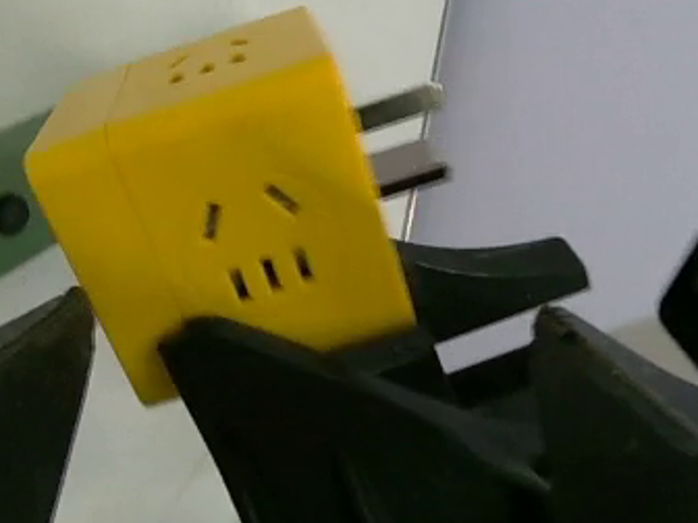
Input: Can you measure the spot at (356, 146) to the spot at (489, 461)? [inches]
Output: About 2.7in.
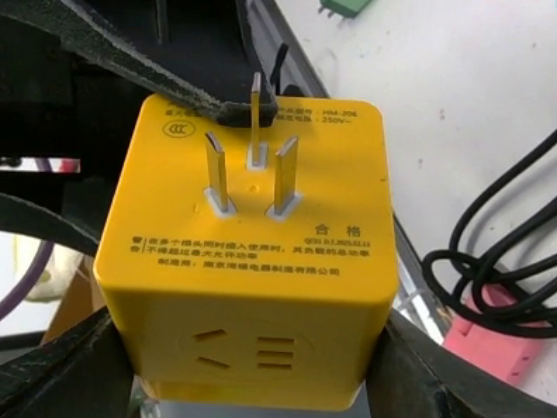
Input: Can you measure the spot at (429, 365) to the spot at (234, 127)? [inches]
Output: About 2.7in.
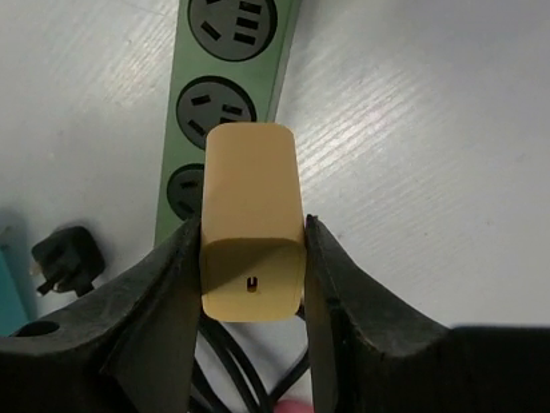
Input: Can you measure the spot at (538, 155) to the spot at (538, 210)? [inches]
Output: About 1.2in.
